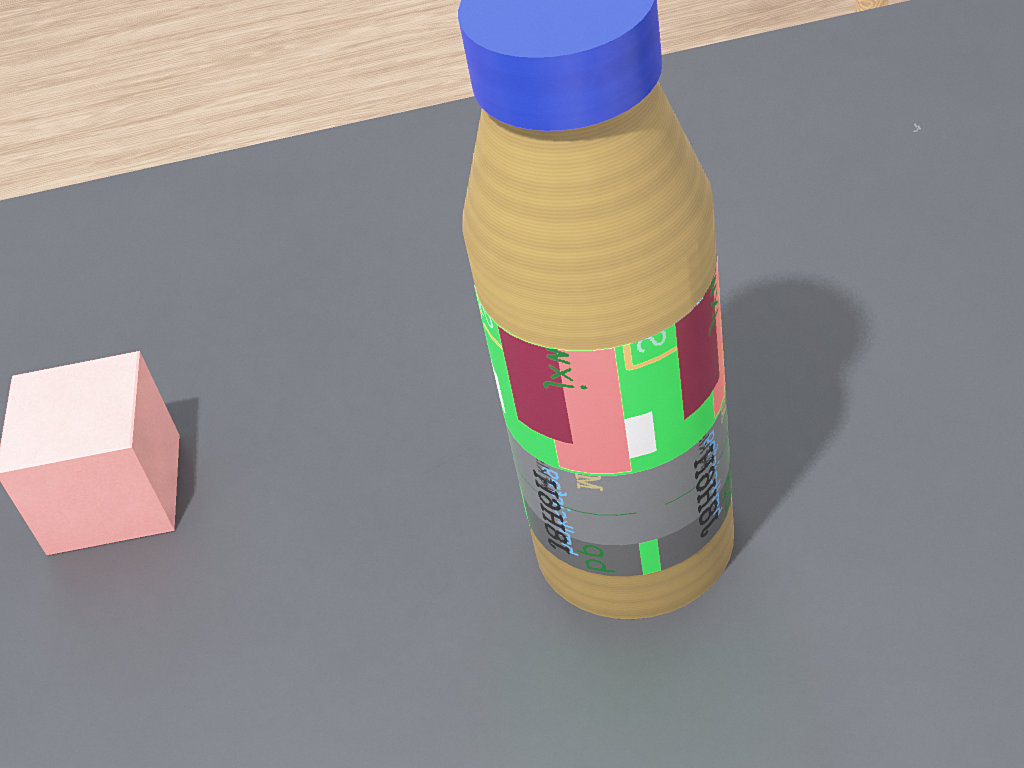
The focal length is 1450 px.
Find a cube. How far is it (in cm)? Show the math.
Pixel: (90, 453)
Endpoints: (71, 364), (106, 543)
Size in the image = √((106 − 71)² + (543 − 364)²) = 182 px
Actual size ≈ 4.2 cm
Distance from the camera = focal length × actual size / size in the image = 1450 × 4.2 / 182 = 33.5 cm
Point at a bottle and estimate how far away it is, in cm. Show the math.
Pixel: (599, 301)
Endpoints: (481, 313), (719, 298)
Size in the image = √((719 − 481)² + (313 − 298)²) = 238 px
Actual size ≈ 4.1 cm
Distance from the camera = focal length × actual size / size in the image = 1450 × 4.1 / 238 = 25.0 cm
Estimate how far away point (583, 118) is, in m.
0.216
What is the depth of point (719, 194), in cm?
38.7
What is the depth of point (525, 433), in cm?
26.8
